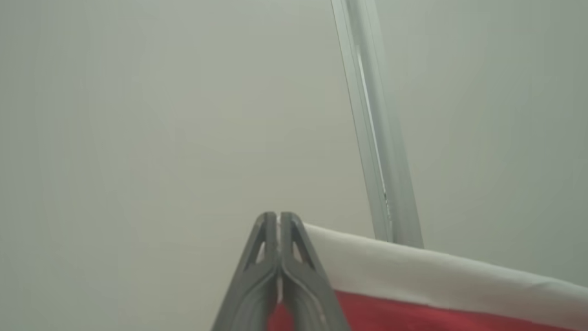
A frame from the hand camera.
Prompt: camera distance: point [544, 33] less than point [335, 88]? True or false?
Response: False

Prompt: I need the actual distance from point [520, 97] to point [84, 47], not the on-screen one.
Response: 27.5 in

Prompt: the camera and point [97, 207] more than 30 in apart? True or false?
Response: False

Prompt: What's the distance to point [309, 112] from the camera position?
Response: 18.7 in

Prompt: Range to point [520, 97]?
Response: 23.0 in

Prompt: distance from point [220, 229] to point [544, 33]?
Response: 27.7 in

